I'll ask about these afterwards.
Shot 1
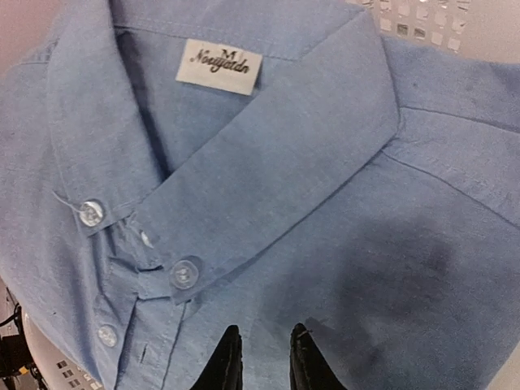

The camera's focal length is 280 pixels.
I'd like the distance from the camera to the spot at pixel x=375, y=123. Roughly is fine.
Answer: 9 centimeters
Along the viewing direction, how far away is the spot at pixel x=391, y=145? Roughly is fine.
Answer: 10 centimeters
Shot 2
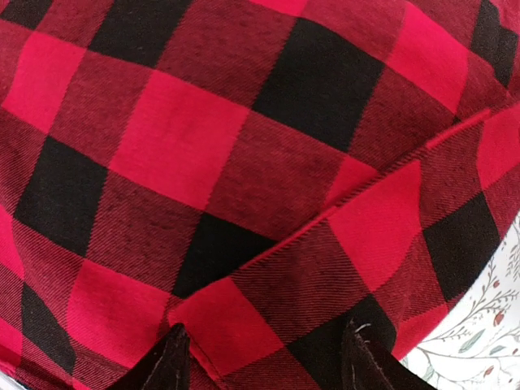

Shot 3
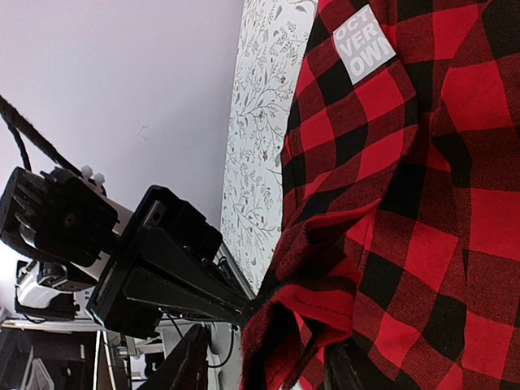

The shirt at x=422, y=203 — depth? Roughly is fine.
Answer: 18 centimeters
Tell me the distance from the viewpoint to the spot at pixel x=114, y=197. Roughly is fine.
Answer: 63 centimeters
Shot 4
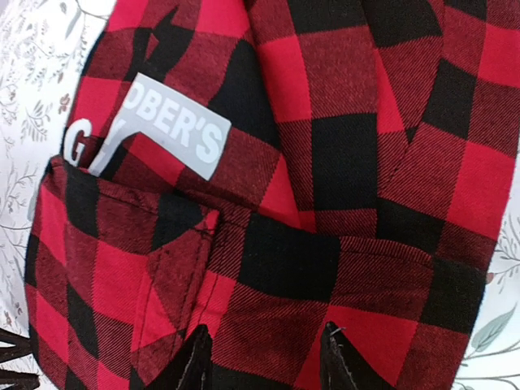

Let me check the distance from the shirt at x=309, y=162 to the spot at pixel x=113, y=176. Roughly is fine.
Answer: 10 centimeters
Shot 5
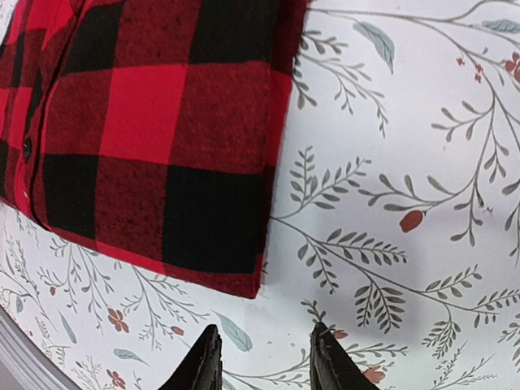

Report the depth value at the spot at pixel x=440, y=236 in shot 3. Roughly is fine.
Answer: 16 centimeters
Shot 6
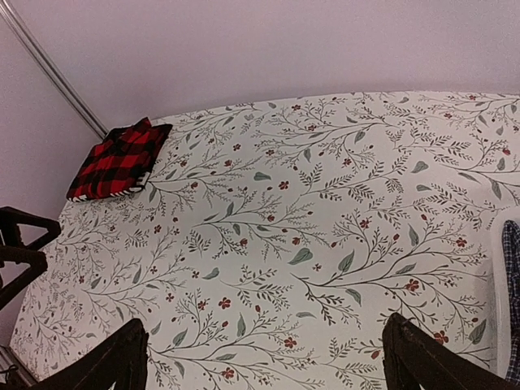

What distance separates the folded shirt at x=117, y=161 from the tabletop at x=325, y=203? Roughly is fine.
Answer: 47 centimeters
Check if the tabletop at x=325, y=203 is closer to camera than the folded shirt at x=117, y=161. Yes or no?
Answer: yes
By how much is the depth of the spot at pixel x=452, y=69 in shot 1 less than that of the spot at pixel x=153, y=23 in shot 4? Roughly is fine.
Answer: 6 centimeters
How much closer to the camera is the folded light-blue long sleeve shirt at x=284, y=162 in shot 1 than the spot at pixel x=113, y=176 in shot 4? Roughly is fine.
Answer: 3 centimeters
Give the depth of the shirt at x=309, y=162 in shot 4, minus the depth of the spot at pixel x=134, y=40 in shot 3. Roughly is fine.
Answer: -44 centimeters
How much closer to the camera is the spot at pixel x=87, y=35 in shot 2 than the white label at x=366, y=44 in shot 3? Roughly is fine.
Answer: 12 centimeters
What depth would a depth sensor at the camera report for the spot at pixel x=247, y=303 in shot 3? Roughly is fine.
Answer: 13 centimeters
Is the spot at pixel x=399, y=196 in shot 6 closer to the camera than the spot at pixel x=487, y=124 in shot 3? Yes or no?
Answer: no
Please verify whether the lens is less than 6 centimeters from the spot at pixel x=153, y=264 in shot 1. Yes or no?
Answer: no
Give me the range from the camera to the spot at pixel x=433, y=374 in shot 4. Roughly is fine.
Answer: 8 centimeters
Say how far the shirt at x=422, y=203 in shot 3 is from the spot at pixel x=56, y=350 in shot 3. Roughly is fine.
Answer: 115 centimeters
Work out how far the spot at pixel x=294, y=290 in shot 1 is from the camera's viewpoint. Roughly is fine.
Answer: 10 centimeters
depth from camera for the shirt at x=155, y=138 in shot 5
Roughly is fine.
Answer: 10 centimeters
